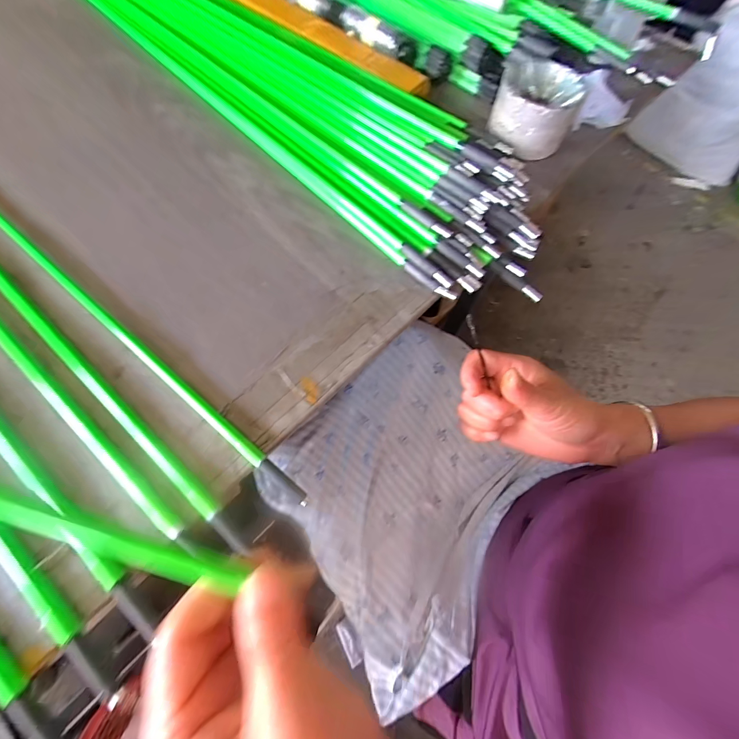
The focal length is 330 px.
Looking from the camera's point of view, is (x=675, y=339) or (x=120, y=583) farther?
(x=675, y=339)

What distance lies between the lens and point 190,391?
24.0 centimetres

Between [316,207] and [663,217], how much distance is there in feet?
5.588

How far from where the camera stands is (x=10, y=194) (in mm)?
296

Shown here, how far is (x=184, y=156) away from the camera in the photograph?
332mm

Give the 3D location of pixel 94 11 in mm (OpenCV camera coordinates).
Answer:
(-332, -433, 400)

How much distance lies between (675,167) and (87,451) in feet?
6.612

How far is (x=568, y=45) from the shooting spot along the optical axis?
37.3 centimetres

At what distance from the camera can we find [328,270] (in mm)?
292

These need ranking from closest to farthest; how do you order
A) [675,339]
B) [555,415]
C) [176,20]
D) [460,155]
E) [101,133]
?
[555,415] < [460,155] < [101,133] < [176,20] < [675,339]

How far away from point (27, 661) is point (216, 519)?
0.401 feet

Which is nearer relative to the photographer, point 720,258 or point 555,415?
point 555,415

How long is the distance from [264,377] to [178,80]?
373 millimetres

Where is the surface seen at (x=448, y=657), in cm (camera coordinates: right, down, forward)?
(7.5, 27.1, 31.1)

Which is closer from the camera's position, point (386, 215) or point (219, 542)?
point (219, 542)

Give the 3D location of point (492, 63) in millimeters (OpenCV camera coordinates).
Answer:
(137, -340, 367)

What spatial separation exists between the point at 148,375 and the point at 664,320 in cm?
154.6

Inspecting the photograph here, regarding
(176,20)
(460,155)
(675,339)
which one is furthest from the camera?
(675,339)

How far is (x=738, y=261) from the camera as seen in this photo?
1218 millimetres

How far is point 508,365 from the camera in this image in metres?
0.274

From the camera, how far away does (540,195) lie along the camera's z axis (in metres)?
0.330

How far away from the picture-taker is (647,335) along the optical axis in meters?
1.161

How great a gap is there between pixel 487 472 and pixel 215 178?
44.6cm
